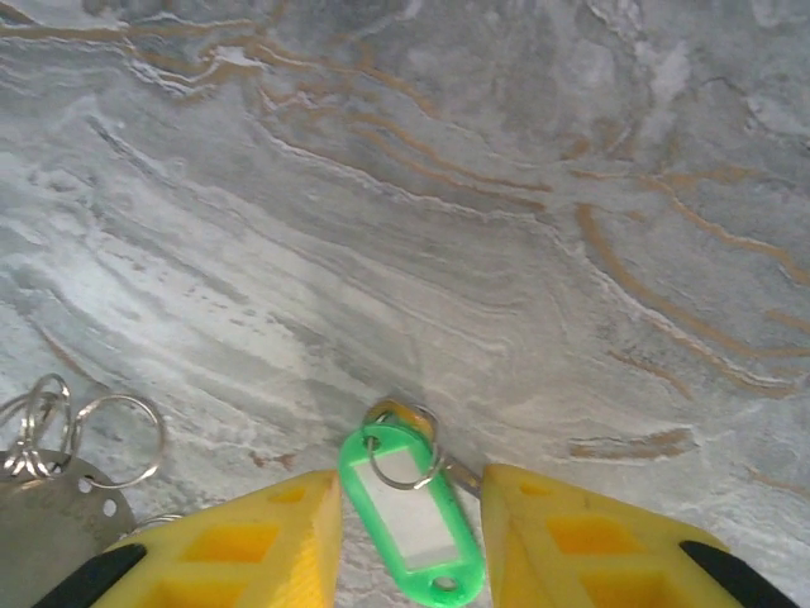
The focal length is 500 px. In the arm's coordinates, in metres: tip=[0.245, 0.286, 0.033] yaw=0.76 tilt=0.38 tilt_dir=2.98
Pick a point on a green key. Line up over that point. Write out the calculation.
Green key: pixel (411, 513)
Going straight down, the gripper lands at: (426, 459)
Error right in the picture ≈ -0.004 m
Error up in the picture ≈ -0.014 m
Picture right, in the arm's axes = (cos(yaw), sin(yaw)) = (cos(0.76), sin(0.76)) = (0.725, 0.689)
Picture up, in the arm's axes = (-sin(yaw), cos(yaw)) = (-0.689, 0.725)
Move = error right · picture right + error up · picture up = -0.004 · (0.725, 0.689) + (-0.014) · (-0.689, 0.725) = (0.007, -0.013) m
New position = tip + move = (0.245, 0.286) + (0.007, -0.013) = (0.252, 0.273) m
Distance to move = √(0.007² + (-0.013)²) = 0.015 m
Lined up before moving (within 0.02 m)? 0.015 < 0.02, so yes
